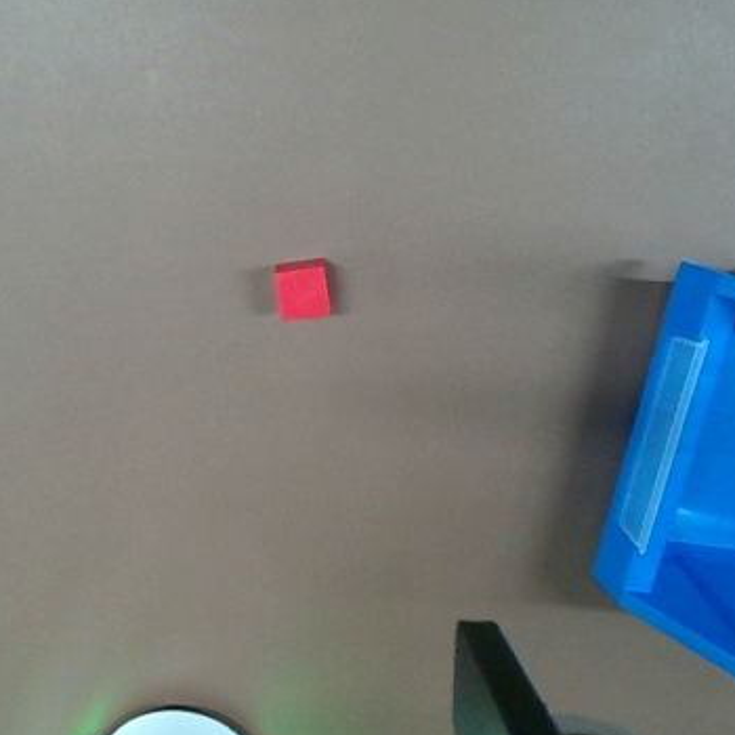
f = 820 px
is the gripper right of the red cube at (301, 282)

No.

How much approach distance remains between the fingertips and the red cube at (301, 282), in cm?

About 41.0 cm.

How much do I need to move up or down, in my own frame, to center the gripper on the red cube at (301, 282), in cm?

8.4 cm up.

